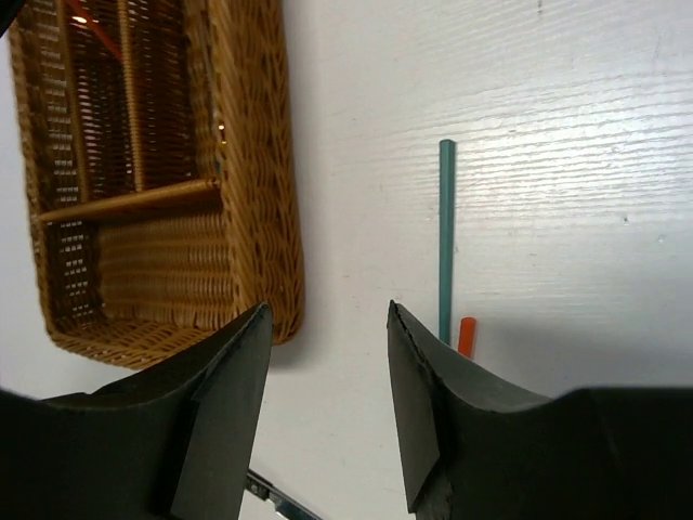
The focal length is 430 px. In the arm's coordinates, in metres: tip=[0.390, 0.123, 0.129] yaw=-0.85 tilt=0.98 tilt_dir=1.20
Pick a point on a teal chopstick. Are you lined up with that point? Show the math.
Teal chopstick: at (446, 244)
Where the gripper would land if it went straight down: (448, 286)
Error right in the image: about -0.001 m
Error up in the image: about 0.025 m
Image right, in the arm's axes = (cos(yaw), sin(yaw)) = (cos(-0.85), sin(-0.85)) = (0.660, -0.751)
Image up, in the arm's axes = (-sin(yaw), cos(yaw)) = (0.751, 0.660)
Move = error right * image right + error up * image up = -0.001 * (0.660, -0.751) + 0.025 * (0.751, 0.660) = (0.018, 0.017) m
New position = tip + move = (0.390, 0.123) + (0.018, 0.017) = (0.408, 0.140) m
Distance to move = sqrt(0.018^2 + 0.017^2) = 0.025 m
Lined up (within 0.02 m)? 0.025 >= 0.02, so no
